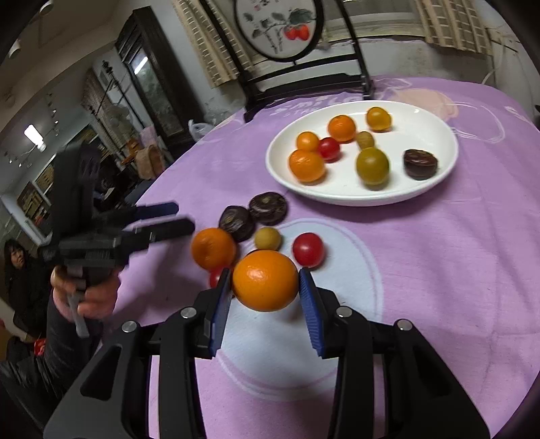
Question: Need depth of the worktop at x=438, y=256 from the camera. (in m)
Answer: 0.123

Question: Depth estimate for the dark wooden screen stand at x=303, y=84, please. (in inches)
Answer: 17.7

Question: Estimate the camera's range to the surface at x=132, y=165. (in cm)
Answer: 281.8

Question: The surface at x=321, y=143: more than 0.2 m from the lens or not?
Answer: Yes.

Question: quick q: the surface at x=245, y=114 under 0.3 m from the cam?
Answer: No.

